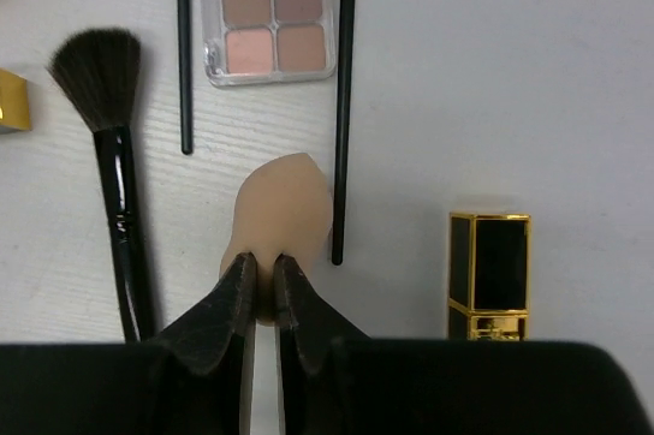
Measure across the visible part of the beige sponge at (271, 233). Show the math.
True span: about 3.3 cm
Opposite edges: (234, 221), (322, 250)
Span in the image = sqrt((322 - 234)^2 + (250 - 221)^2) = 93 px
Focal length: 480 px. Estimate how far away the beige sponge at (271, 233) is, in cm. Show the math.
Depth = focal length * true span / span in the image = 480 * 3.3 / 93 = 17.0 cm
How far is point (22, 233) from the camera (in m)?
0.200
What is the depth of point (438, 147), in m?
0.197
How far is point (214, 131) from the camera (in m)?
0.199
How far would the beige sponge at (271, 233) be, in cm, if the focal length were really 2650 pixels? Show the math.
Depth = focal length * true span / span in the image = 2650 * 3.3 / 93 = 94.0 cm
